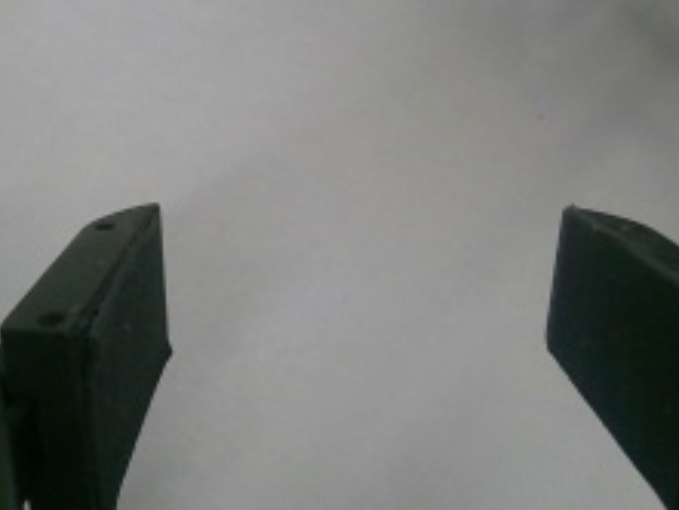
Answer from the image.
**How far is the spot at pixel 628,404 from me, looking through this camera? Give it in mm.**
around 92 mm

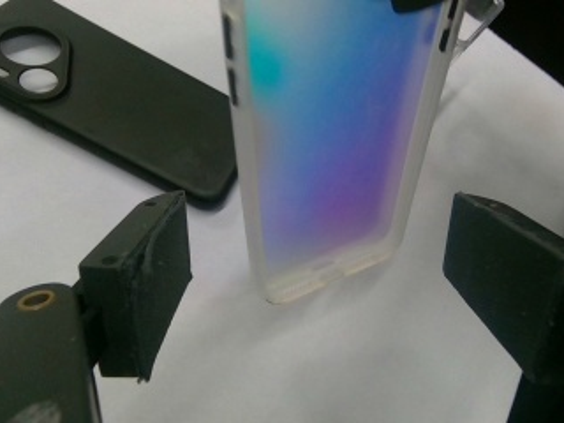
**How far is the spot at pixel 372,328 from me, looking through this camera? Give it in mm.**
around 207 mm

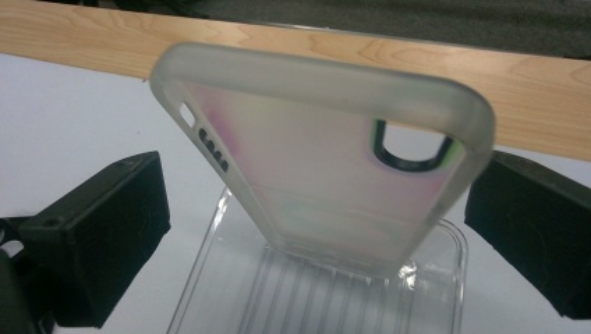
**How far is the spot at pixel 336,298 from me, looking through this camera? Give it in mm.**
around 174 mm

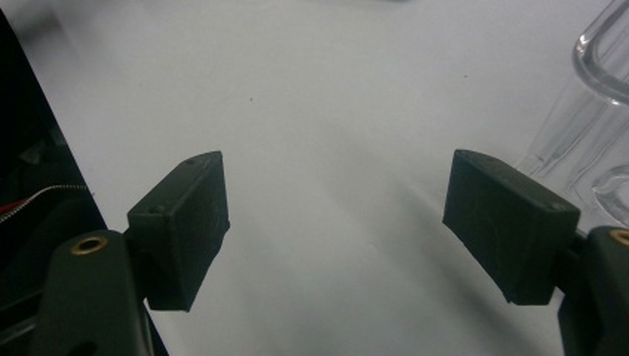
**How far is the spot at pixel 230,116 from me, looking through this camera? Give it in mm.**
around 186 mm

